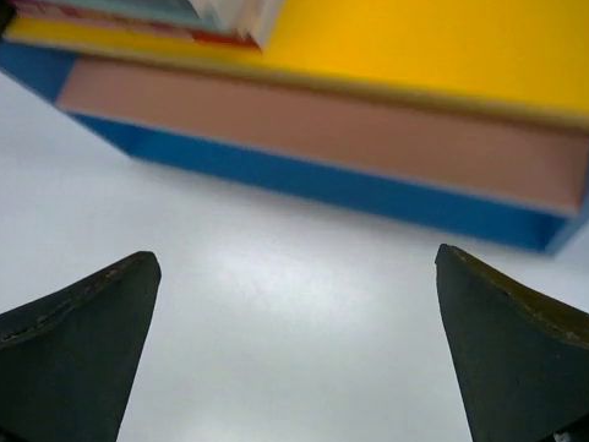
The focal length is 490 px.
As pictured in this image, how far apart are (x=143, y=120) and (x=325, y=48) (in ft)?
0.813

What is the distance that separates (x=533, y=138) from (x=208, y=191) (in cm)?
35.8

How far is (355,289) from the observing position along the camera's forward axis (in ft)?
1.620

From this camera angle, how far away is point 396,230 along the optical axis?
50.0cm

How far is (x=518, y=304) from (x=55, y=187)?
64.7 centimetres

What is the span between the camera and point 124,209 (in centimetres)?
59.5

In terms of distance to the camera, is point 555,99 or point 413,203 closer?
point 555,99

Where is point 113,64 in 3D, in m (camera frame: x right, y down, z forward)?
(-0.180, -0.156, 0.477)

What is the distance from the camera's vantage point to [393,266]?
490 millimetres

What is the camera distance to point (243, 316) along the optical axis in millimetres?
517

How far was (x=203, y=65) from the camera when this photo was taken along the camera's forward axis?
0.287m

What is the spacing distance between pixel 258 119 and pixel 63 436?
347mm

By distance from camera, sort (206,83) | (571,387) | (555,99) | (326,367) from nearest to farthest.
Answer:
(571,387) → (555,99) → (206,83) → (326,367)

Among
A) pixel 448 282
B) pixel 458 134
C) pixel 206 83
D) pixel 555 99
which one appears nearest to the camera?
pixel 448 282

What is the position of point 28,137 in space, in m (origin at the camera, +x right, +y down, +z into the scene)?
(-0.368, -0.116, 0.673)

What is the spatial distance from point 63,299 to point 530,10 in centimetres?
24.5

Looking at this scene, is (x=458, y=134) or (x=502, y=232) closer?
(x=458, y=134)

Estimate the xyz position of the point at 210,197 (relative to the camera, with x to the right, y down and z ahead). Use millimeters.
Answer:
(-98, -28, 570)

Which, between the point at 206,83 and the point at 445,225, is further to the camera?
the point at 445,225

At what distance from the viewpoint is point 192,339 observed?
0.524 m

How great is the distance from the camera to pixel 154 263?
150 millimetres

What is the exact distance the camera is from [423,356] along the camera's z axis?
457mm

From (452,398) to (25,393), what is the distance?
42.4 cm
